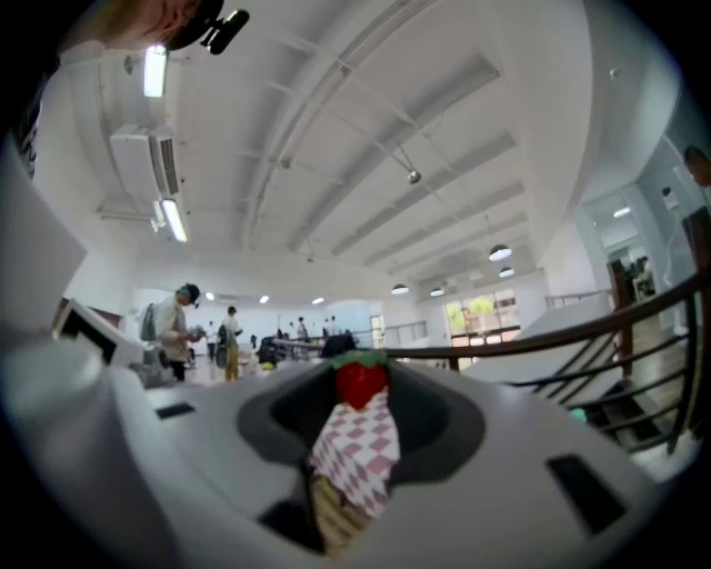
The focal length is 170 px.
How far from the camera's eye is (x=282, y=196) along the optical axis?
2867mm

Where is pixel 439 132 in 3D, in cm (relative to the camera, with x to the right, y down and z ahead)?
(124.6, -229.6, 194.3)

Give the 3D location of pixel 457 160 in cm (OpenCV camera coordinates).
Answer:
(182.3, -223.5, 245.5)

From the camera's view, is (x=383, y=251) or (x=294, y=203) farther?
(x=383, y=251)

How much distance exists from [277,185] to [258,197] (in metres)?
0.506

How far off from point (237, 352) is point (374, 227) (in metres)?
4.304

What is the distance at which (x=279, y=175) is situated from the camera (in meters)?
2.088

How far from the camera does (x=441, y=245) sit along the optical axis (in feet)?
18.034

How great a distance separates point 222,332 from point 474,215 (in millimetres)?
6488

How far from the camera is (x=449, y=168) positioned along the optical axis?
260.4 centimetres

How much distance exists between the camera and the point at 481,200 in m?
3.425

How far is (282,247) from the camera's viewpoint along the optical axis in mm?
4787

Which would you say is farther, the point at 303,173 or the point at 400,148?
the point at 303,173

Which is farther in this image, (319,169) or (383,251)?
(383,251)

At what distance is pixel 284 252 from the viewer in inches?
188.50

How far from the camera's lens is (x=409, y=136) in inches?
71.70

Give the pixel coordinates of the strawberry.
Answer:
[361, 381]

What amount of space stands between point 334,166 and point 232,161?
1.661m
